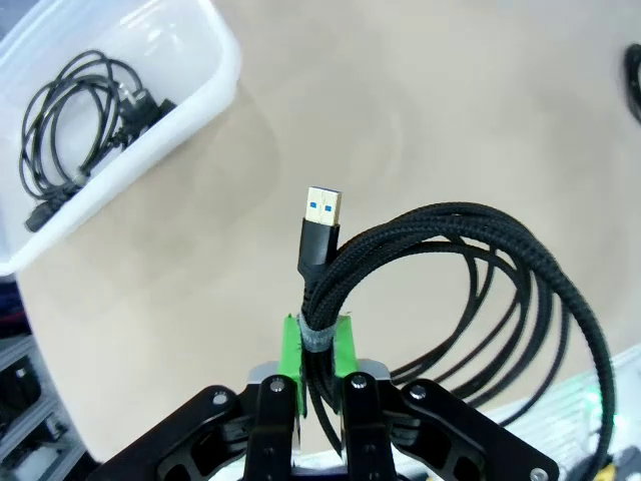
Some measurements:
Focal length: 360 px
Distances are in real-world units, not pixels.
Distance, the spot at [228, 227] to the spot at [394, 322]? 20.7 centimetres
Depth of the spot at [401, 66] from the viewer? 34.8 centimetres
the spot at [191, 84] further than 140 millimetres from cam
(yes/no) yes
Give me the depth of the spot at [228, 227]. 37.2 centimetres
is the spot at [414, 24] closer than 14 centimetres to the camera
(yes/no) no
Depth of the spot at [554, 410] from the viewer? 58.8 centimetres
